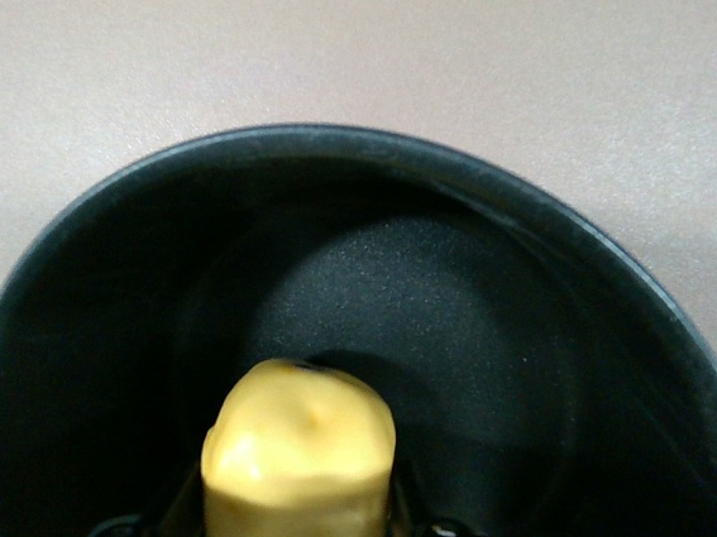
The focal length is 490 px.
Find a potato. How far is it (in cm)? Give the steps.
Pixel: (297, 487)
Opposite edges: (202, 482), (388, 482)
Span in pixels = 388 - 202 = 186 px
Real span ≈ 5.5 cm
Distance = focal length * real span / span in pixels = 490 * 5.5 / 186 = 14.5 cm
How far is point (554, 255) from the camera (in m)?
0.154
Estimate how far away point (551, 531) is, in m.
0.167
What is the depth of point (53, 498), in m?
0.139
